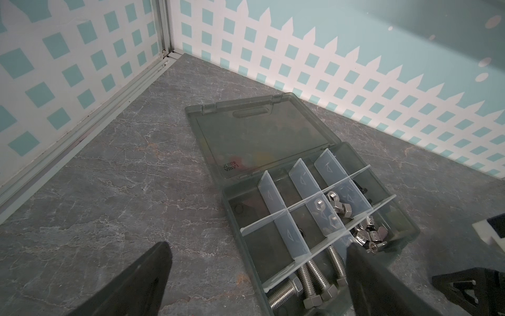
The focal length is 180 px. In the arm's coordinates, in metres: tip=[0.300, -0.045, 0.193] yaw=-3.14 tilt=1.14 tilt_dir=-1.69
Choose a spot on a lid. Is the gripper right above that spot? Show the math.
Lid: pixel (259, 131)
Spot straight below the gripper: (218, 282)
Gap right in the image ≈ 0.062 m
Gap up in the image ≈ 0.268 m
Image right, in the arm's axes = (cos(yaw), sin(yaw)) = (cos(-3.14), sin(-3.14)) = (-1.000, -0.002)
Image up, in the arm's axes = (-sin(yaw), cos(yaw)) = (0.002, -1.000)
Move = gap right × image right + gap up × image up = 0.062 × (-1.000, -0.002) + 0.268 × (0.002, -1.000) = (-0.061, -0.268) m
New position = tip + move = (0.300, -0.045) + (-0.061, -0.268) = (0.239, -0.313) m
Length of the move = √((-0.061)² + (-0.268)²) = 0.275 m
Lined up (within 0.02 m)? 0.275 ≥ 0.02, so no
